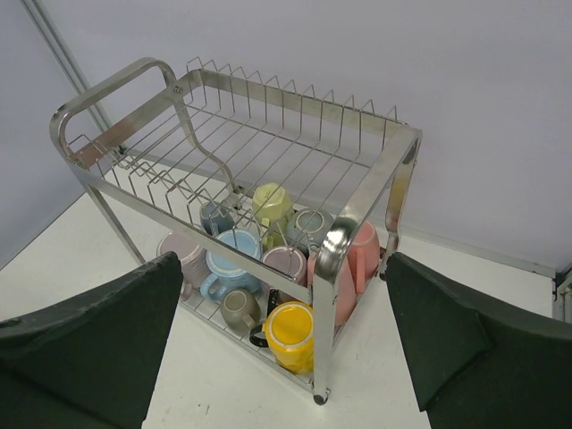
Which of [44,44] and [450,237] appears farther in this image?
[44,44]

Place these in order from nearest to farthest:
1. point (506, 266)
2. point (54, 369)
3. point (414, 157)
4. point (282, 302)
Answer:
1. point (54, 369)
2. point (414, 157)
3. point (282, 302)
4. point (506, 266)

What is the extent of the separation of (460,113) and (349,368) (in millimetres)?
451

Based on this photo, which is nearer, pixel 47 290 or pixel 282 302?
pixel 282 302

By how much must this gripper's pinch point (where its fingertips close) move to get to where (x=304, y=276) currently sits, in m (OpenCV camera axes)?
(0.030, 0.081, 0.428)

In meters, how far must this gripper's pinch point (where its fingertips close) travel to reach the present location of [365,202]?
0.143

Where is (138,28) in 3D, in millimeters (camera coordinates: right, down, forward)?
(-301, -381, 695)

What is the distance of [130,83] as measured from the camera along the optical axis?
83.5 centimetres

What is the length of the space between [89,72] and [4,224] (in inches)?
17.20

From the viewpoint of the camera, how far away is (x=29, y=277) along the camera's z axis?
77.5 centimetres

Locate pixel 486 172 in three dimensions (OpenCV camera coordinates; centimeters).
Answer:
(34.1, -7.5, 59.0)

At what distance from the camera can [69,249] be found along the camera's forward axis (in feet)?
2.680

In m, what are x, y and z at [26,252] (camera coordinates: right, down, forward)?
(-0.626, 0.085, 0.825)

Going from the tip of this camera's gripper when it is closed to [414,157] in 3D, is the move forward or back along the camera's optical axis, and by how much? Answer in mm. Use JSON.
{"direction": "forward", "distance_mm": 229}

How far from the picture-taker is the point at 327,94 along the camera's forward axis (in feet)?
2.008

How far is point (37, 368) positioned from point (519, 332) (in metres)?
0.090

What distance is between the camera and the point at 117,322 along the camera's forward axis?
0.092 m

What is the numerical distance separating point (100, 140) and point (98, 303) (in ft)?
1.431

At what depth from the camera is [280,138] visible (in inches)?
29.59

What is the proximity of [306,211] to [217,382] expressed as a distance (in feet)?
1.110

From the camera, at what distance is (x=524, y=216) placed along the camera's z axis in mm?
619

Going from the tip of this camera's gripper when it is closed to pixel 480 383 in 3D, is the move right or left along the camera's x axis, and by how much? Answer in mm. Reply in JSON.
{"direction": "right", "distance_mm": 45}

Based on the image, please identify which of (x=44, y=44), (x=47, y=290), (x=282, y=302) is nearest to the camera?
(x=282, y=302)

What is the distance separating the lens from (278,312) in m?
0.526

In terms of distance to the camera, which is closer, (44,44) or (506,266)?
(506,266)

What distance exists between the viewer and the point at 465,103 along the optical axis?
520 millimetres
